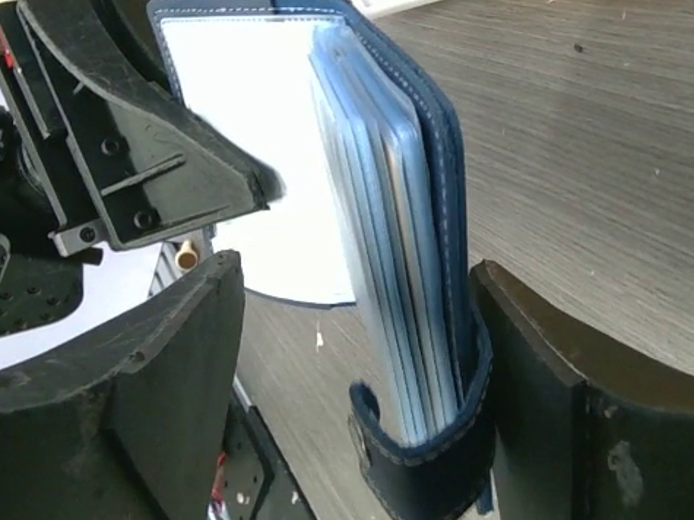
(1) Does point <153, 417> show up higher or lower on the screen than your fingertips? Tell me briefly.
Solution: In the camera image, point <153, 417> appears lower than the fingertips.
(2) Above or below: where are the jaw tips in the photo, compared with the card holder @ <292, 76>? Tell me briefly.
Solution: The jaw tips appear below the card holder @ <292, 76> in the photo.
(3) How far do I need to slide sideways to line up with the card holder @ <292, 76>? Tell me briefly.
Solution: Estimate: 1.7 cm to the left.
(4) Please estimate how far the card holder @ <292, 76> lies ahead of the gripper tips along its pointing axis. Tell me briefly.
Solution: 5.1 cm more.
